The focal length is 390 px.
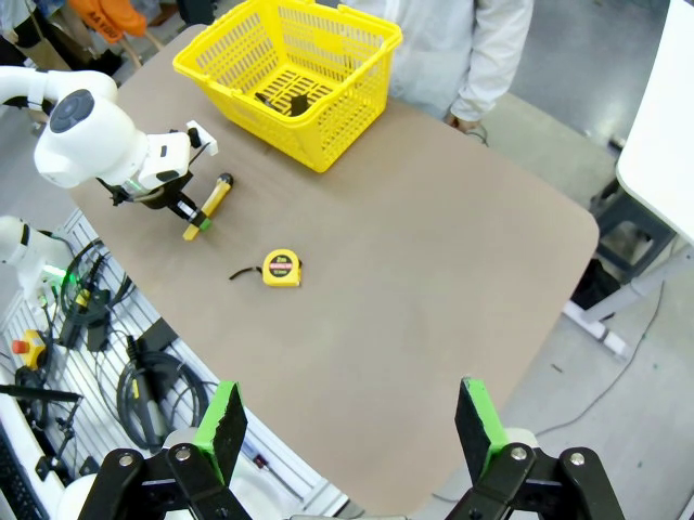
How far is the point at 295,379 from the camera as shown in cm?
56.9

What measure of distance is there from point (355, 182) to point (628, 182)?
0.531 metres

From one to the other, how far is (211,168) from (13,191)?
2617mm

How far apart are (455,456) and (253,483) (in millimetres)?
375

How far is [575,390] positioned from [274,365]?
4.168ft

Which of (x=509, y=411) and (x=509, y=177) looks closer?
(x=509, y=177)

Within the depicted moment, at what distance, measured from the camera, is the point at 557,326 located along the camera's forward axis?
54.98 inches

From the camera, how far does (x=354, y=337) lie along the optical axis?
57.8cm

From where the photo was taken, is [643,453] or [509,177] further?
[643,453]

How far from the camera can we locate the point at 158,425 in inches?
26.47

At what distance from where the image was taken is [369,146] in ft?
2.268

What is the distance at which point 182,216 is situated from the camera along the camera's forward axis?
0.591 metres

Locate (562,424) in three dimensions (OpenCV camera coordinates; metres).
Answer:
(0.822, 0.595, 1.267)

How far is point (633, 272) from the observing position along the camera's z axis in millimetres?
1282

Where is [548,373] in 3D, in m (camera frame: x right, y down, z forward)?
(0.774, 0.403, 1.344)

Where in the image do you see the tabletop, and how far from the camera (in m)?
(434, 282), 0.589 m

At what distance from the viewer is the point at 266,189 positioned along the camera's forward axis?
2.271 feet

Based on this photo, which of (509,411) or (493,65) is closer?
(493,65)

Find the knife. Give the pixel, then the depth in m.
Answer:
(221, 191), 0.692 m
